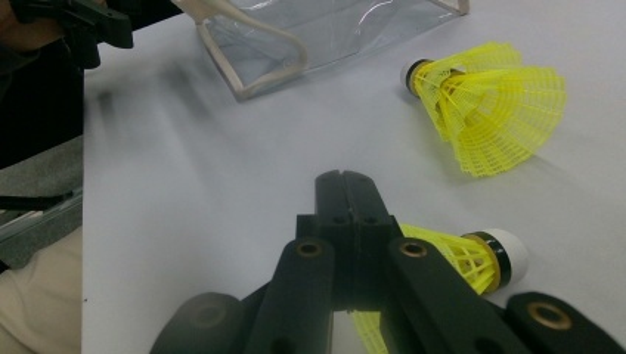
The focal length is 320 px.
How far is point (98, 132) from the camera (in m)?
0.306
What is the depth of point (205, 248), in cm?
19.6
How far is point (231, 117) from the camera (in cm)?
27.8
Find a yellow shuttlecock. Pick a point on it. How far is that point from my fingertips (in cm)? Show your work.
Where the fingertips would meet: at (338, 195), depth ≈ 11.2 cm
Yellow shuttlecock: at (492, 99), depth ≈ 20.4 cm
Ahead = object depth - fingertip depth = 20.4 - 11.2 = 9.2 cm
Right of the fingertips ≈ 10.6 cm
Down from the fingertips ≈ -5.6 cm
Distance = sqrt(ahead^2 + right^2 + down^2) = sqrt(9.2^2 + 10.6^2 + (-5.6)^2) = 15.1 cm
